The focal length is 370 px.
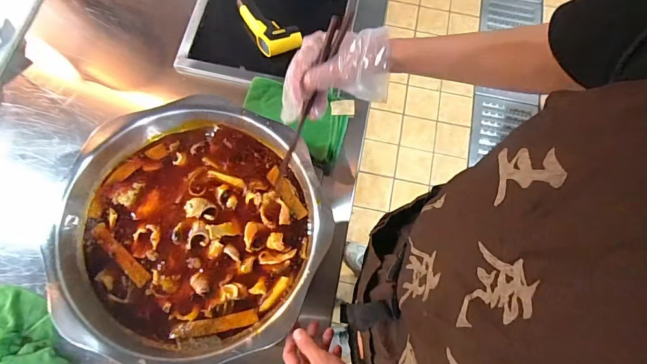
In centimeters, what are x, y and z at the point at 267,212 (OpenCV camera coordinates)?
(-8.7, 4.7, 57.3)

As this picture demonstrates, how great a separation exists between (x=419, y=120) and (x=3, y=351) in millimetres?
1546

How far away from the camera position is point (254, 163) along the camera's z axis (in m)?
0.598

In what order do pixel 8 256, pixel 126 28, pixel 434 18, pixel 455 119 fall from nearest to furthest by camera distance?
pixel 8 256, pixel 126 28, pixel 455 119, pixel 434 18

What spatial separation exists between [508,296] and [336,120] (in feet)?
1.745

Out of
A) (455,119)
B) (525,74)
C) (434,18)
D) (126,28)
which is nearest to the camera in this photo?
(525,74)

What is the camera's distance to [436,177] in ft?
5.087

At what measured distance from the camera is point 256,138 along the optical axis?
0.609m

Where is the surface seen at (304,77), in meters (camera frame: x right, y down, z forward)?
(-0.022, -0.124, 0.444)

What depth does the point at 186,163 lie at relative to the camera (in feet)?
1.965

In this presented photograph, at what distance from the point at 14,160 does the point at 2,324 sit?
0.919 ft

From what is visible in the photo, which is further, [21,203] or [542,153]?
[21,203]

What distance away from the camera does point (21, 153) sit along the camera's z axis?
0.672m

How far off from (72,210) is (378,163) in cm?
118.2

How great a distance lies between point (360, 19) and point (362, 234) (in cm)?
83.7

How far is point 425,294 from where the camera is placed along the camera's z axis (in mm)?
294

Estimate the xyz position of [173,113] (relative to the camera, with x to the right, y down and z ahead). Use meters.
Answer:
(-0.233, -0.106, 0.578)

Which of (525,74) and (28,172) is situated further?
(28,172)

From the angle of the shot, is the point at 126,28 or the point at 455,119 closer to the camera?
the point at 126,28

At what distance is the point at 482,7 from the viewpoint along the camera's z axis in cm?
192.0

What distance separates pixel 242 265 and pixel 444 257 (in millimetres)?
345

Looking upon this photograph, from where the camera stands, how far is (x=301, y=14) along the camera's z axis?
813 millimetres

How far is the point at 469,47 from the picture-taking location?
0.422 metres
